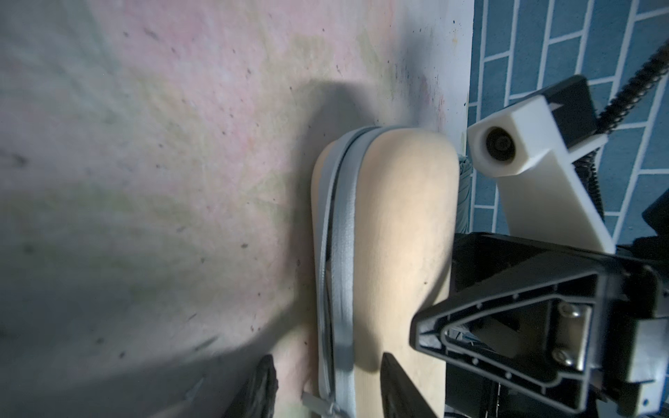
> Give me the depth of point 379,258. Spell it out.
eighty-nine millimetres
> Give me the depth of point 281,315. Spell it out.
ninety-six millimetres
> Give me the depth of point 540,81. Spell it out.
three hundred eighty-two millimetres
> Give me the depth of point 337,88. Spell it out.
one hundred fifteen millimetres
